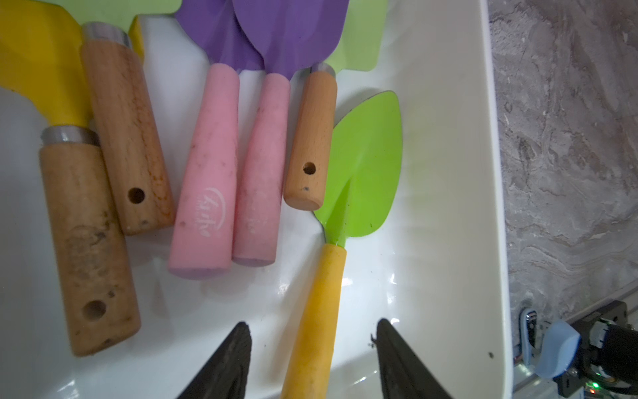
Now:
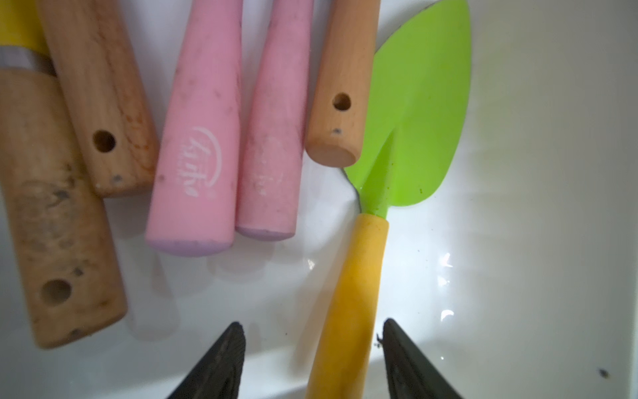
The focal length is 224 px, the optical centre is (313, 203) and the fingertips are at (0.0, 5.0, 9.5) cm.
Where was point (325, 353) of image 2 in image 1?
[298, 355]
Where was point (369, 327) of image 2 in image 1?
[333, 334]
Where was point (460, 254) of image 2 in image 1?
[401, 273]
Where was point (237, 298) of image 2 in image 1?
[225, 315]
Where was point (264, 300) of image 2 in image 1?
[247, 316]
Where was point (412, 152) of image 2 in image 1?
[363, 196]
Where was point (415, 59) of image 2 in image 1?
[362, 132]
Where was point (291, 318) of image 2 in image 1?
[269, 331]
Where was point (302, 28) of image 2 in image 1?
[282, 114]
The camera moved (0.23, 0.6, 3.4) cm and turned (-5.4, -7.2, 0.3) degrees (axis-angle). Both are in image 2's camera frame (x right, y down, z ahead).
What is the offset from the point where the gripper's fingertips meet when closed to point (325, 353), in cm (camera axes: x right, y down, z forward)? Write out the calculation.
In image 1: (298, 355)
Lens distortion: small, but non-square pixels can throw off triangulation
Estimated depth ~ 10.2 cm
Right of the camera ~ 0.6 cm
Down from the camera ~ 6.4 cm
Offset = (right, down, depth) - fingertips = (0.6, 6.4, 10.2) - (0.0, 5.0, 9.5) = (0.6, 1.4, 0.7) cm
If I closed now, would that point be between the fingertips? maybe
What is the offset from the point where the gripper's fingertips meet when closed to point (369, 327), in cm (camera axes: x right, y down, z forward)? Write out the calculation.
In image 1: (333, 334)
Lens distortion: small, but non-square pixels can throw off triangulation
Estimated depth ~ 10.5 cm
Right of the camera ~ 2.7 cm
Down from the camera ~ 5.5 cm
Offset = (right, down, depth) - fingertips = (2.7, 5.5, 10.5) - (0.0, 5.0, 9.5) = (2.7, 0.5, 1.0) cm
If I closed now, would that point be between the fingertips? maybe
